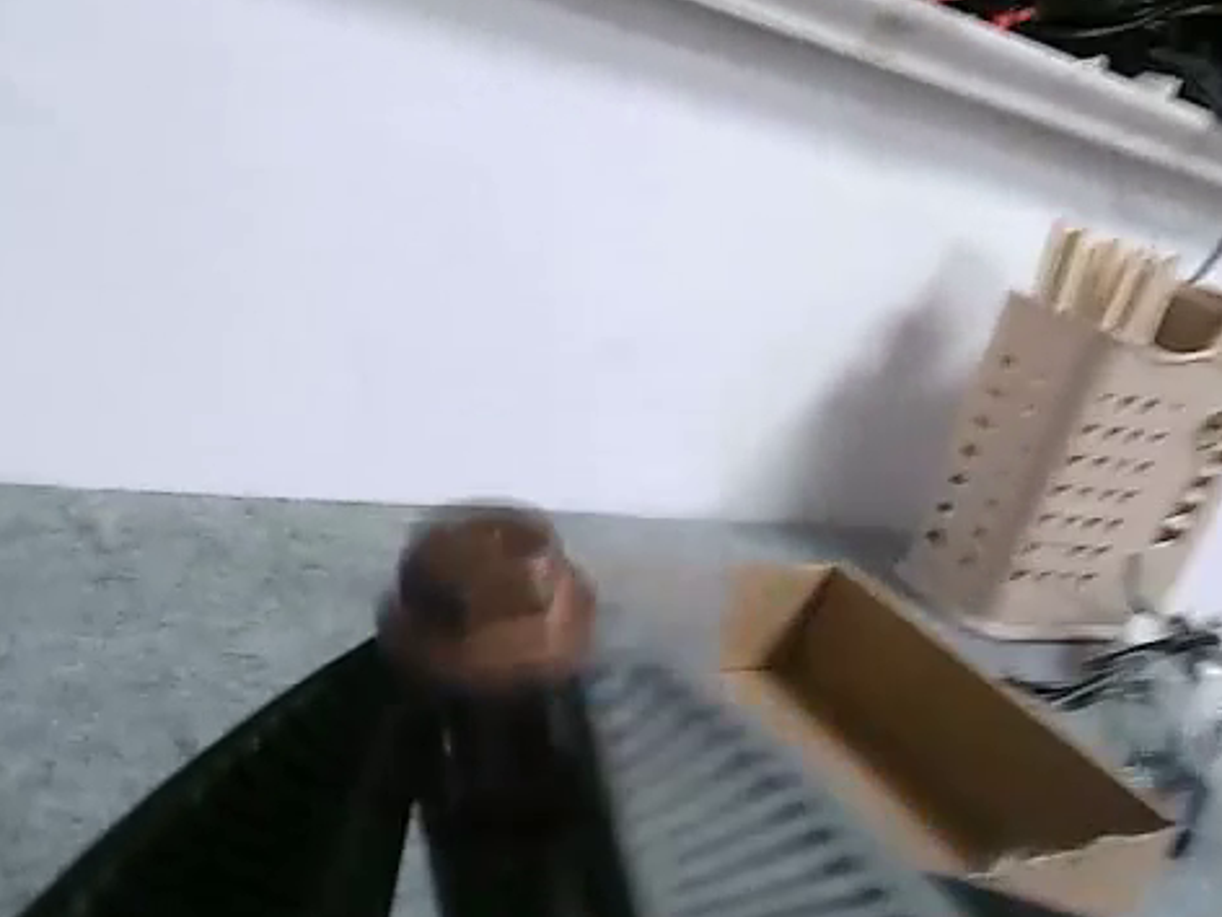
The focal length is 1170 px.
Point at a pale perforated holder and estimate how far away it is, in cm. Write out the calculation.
Pixel: (1101, 444)
Opposite edges: (967, 397), (1214, 508)
Size in the image = sqrt((1214 - 967)^2 + (508 - 397)^2) = 271 px
Actual size ≈ 12.6 cm
Depth = focal length * actual size / size in the image = 1170 * 12.6 / 271 = 54.4 cm
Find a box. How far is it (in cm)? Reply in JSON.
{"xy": [959, 773], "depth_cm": 40.0}
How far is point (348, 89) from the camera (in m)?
0.429
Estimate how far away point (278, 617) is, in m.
0.397
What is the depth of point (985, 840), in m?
0.385
